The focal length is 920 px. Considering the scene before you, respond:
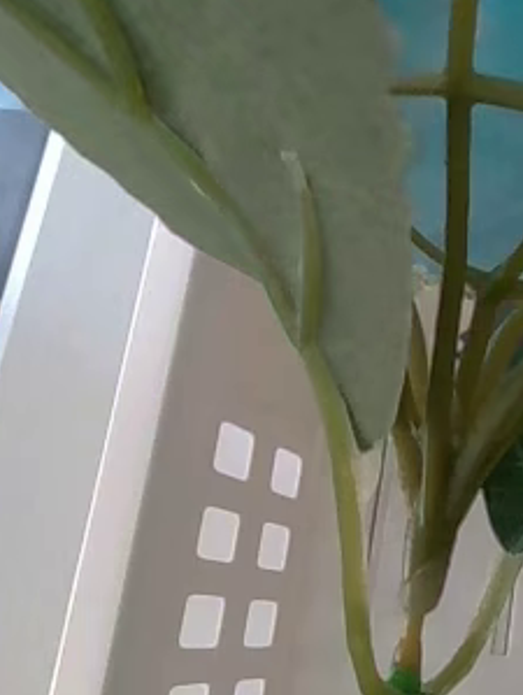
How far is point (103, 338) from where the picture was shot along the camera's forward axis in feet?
1.291

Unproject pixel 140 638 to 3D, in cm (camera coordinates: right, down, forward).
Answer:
(-3.1, 7.6, 24.1)

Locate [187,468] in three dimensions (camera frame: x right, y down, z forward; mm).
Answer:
(-20, 34, 257)

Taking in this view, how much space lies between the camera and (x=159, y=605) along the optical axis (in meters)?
0.248

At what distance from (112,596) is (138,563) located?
0.010 m

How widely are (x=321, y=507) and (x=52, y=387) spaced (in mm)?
135

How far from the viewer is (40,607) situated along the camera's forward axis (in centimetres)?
36.8

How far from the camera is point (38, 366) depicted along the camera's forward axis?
1.317ft

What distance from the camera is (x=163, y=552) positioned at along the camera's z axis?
24.9 centimetres

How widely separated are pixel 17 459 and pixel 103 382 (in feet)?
0.159

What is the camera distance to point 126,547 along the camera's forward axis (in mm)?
239

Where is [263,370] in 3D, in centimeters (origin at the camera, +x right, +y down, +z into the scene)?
(0.1, 0.7, 28.7)

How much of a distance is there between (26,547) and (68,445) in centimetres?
4.4

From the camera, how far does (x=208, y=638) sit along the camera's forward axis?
27.1cm

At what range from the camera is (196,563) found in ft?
0.863

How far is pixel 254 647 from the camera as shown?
11.65 inches
